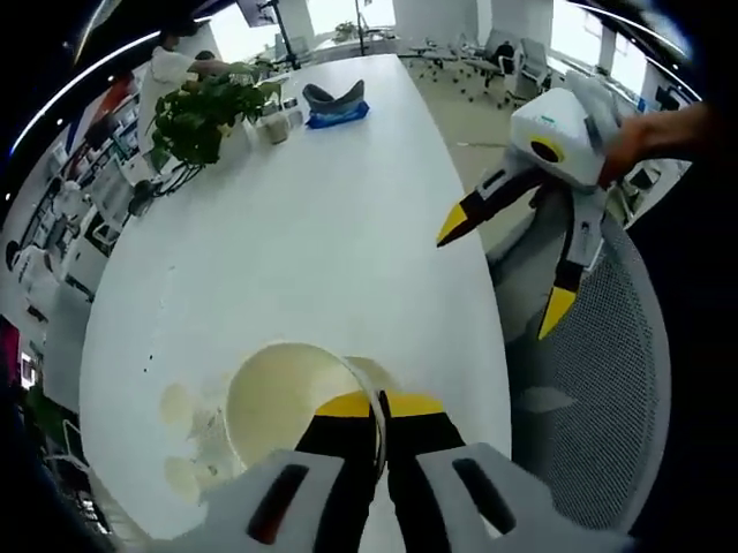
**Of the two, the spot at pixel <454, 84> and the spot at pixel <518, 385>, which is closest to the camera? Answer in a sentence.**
The spot at pixel <518, 385> is closer to the camera.

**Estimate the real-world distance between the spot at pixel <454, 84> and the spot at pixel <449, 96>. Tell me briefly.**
approx 611 mm

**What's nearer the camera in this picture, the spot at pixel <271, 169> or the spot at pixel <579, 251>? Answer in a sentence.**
I'd say the spot at pixel <579, 251>.

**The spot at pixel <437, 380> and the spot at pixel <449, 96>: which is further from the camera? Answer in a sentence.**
That would be the spot at pixel <449, 96>.

